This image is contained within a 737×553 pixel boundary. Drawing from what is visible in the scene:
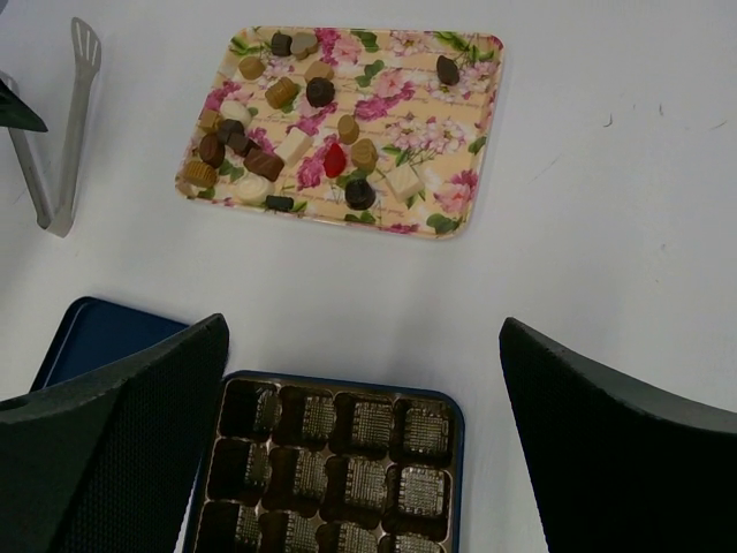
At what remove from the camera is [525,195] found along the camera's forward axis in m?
0.383

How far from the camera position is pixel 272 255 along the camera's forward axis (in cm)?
41.9

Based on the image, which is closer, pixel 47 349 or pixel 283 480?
pixel 283 480

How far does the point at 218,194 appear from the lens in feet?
1.479

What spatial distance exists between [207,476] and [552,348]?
0.289m

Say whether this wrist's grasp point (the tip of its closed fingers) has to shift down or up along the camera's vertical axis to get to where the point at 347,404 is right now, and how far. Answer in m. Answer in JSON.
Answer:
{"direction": "down", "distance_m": 0.080}

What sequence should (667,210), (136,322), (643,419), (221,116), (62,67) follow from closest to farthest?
(643,419) < (667,210) < (136,322) < (221,116) < (62,67)

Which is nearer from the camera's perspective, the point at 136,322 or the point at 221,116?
the point at 136,322

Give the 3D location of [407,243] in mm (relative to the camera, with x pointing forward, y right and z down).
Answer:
(393, 32, -28)

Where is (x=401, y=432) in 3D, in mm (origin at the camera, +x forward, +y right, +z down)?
(333, 23, 116)

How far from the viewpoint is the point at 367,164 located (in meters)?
0.407

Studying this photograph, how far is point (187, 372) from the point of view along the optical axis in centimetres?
11.7

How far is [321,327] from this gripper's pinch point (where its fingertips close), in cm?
24.3

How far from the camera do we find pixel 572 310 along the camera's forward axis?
347mm

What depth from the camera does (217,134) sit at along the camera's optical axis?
450 mm

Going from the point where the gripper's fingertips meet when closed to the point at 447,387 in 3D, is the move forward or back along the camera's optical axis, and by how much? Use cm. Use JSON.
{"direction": "forward", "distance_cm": 20.2}

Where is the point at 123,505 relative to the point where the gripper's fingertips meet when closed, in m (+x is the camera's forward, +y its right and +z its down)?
(-0.061, -0.046, 0.028)

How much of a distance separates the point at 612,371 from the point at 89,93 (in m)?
0.639

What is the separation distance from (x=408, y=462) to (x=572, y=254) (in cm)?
20.7

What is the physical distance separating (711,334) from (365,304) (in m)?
0.258

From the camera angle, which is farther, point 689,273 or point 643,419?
point 689,273

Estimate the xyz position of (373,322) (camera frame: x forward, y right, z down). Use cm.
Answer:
(37.9, 0.3, 3.9)

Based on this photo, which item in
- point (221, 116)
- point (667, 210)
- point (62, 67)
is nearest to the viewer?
point (667, 210)

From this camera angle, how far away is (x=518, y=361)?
5.25 inches

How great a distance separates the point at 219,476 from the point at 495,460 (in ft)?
0.666

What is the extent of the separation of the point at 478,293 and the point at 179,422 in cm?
28.9

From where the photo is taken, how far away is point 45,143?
0.532 meters
